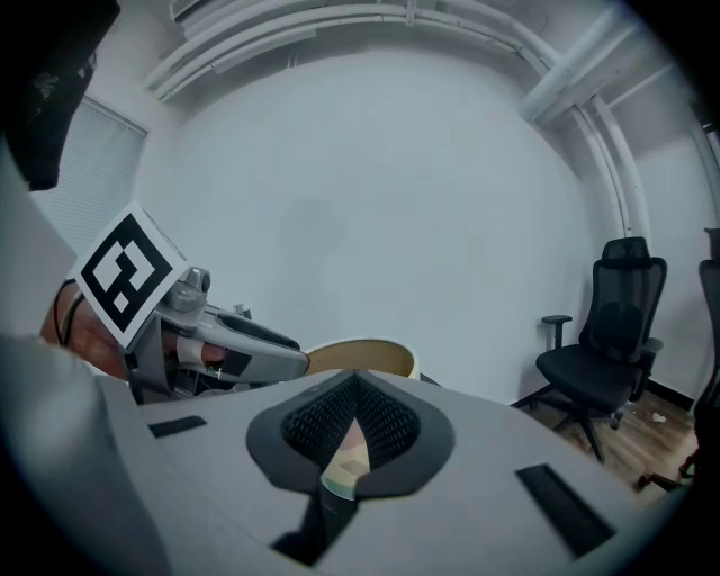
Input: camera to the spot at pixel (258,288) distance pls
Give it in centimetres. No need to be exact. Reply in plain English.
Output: The spot at pixel (258,288) sits 75 cm from the camera.
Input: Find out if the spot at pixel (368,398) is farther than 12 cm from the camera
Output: no
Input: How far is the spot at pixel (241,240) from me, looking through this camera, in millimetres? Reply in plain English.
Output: The spot at pixel (241,240) lies at roughly 737 mm from the camera.
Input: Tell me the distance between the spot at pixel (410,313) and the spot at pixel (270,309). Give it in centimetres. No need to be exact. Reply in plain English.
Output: The 3D distance between the spot at pixel (410,313) and the spot at pixel (270,309) comes to 65 cm.
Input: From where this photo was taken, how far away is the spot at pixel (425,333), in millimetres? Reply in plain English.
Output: The spot at pixel (425,333) lies at roughly 735 mm from the camera.
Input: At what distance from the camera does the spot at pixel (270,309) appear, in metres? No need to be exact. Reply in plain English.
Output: From the lens, the spot at pixel (270,309) is about 0.75 m away.
